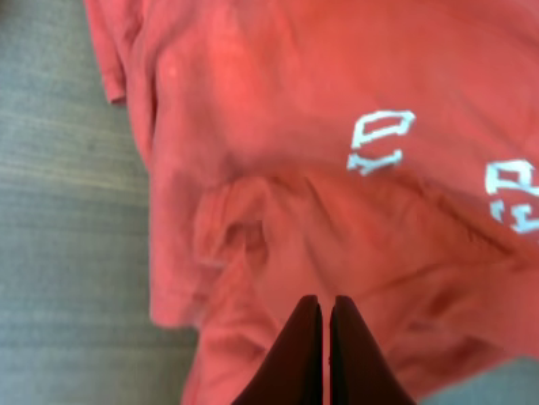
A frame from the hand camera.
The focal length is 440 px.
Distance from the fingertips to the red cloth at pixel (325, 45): 20.2cm.
